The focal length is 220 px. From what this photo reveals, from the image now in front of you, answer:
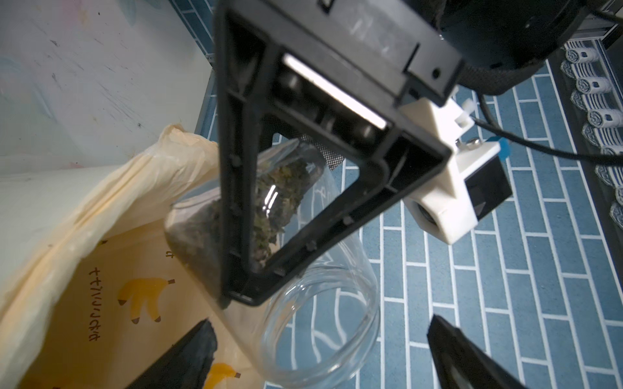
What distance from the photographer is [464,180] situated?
12.6 cm

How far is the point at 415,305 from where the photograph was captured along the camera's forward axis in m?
0.413

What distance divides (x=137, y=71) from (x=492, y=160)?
0.579m

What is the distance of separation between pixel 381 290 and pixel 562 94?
569 millimetres

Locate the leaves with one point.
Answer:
(269, 202)

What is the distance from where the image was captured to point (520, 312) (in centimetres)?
38.5

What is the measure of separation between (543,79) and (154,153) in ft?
2.505

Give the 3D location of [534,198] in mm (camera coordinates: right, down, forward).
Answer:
(441, -7, 438)

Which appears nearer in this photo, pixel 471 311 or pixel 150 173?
pixel 150 173

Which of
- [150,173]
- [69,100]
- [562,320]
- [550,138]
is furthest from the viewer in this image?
[550,138]

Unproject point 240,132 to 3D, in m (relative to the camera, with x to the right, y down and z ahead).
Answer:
(-0.021, -0.018, 0.061)

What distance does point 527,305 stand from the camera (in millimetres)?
387

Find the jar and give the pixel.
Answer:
[320,303]

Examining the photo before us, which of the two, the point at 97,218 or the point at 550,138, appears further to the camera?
the point at 550,138

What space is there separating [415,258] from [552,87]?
19.06 inches

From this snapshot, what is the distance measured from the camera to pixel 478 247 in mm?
430

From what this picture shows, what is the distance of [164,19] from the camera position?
0.483 metres

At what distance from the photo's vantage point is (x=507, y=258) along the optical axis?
1.359ft

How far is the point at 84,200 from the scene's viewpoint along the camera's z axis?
0.090 metres
